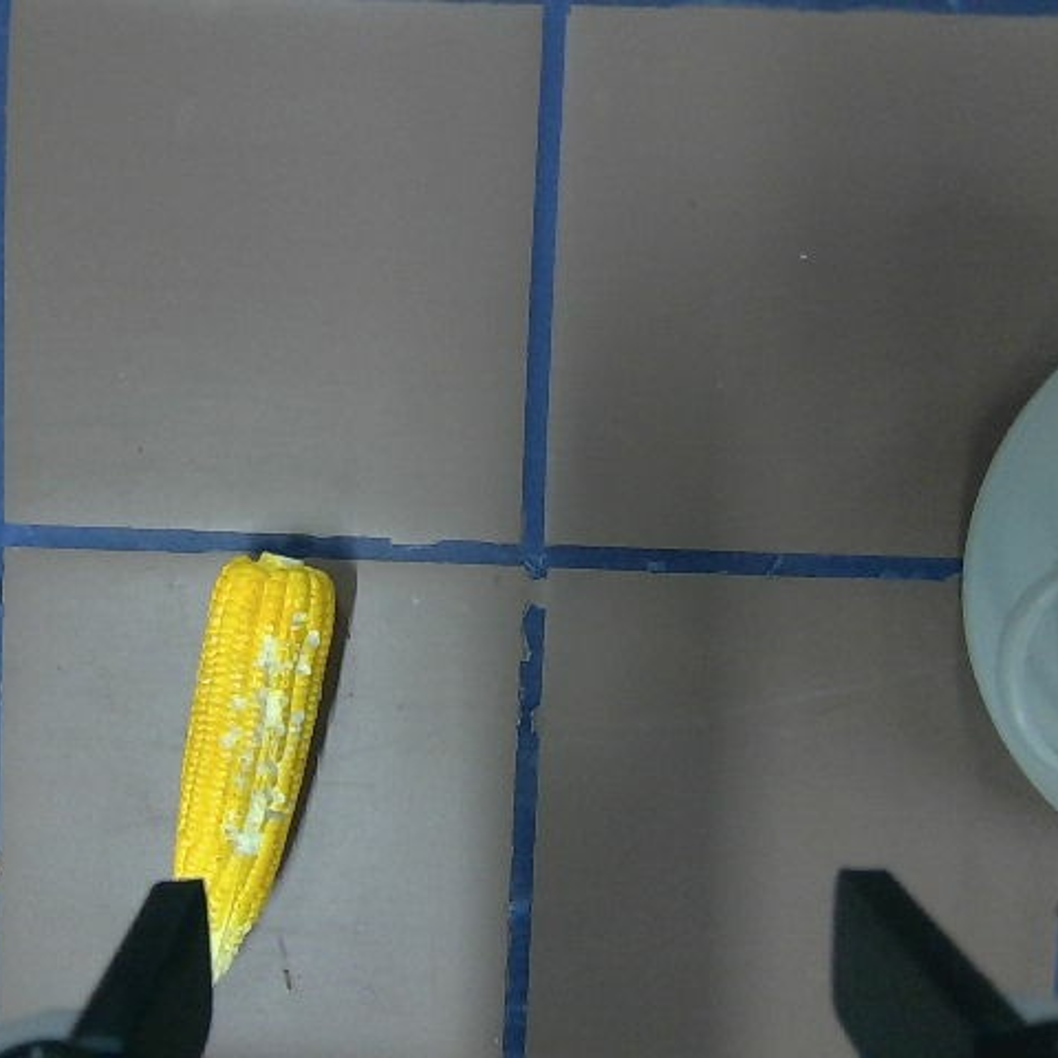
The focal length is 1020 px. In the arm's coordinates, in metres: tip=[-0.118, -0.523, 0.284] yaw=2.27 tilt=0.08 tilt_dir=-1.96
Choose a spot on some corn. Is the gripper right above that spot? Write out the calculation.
Corn: at (274, 605)
Spot straight below the gripper: (486, 638)
Offset right in the image ≈ -0.084 m
Offset up in the image ≈ 0.021 m
Image right, in the arm's axes = (cos(yaw), sin(yaw)) = (cos(2.27), sin(2.27)) = (-0.644, 0.765)
Image up, in the arm's axes = (-sin(yaw), cos(yaw)) = (-0.765, -0.644)
Move = offset right × image right + offset up × image up = -0.084 × (-0.644, 0.765) + 0.021 × (-0.765, -0.644) = (0.038, -0.078) m
Target = tip + move = (-0.118, -0.523) + (0.038, -0.078) = (-0.080, -0.601) m
Distance to move = √(0.038² + (-0.078)²) = 0.087 m
Lined up (within 0.02 m)? 0.087 ≥ 0.02, so no
